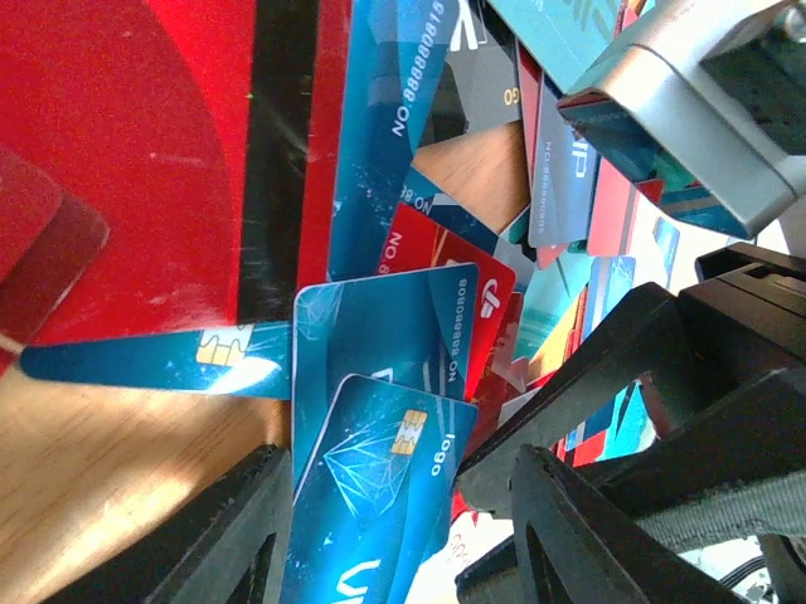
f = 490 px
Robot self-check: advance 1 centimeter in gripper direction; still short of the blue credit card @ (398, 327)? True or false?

true

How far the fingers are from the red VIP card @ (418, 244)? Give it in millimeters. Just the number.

47

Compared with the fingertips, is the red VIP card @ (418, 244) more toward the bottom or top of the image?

top

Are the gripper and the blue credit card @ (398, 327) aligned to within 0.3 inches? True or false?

false

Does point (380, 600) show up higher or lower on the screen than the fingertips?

lower

